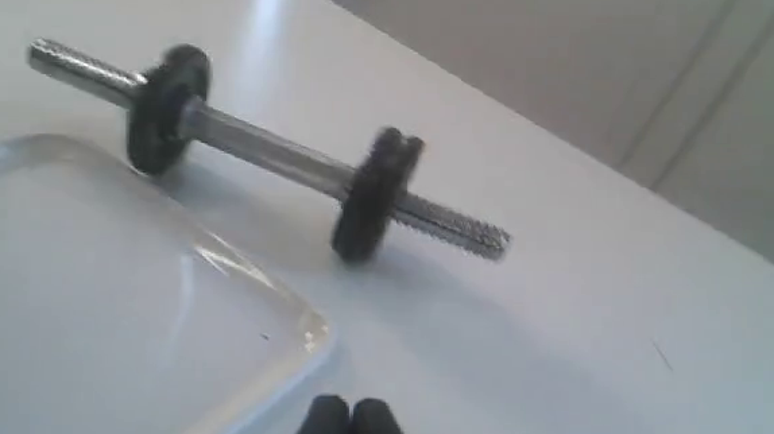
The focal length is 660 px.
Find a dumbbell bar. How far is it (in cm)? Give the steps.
Pixel: (166, 96)
Endpoints: (30, 46), (503, 252)
Span in the image = √((503 − 30)² + (252 − 46)²) = 516 px
Real span ≈ 33.0 cm
Distance = focal length × real span / span in the image = 660 × 33.0 / 516 = 42.2 cm
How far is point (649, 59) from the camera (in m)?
0.880
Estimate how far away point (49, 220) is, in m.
0.384
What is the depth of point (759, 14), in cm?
78.4
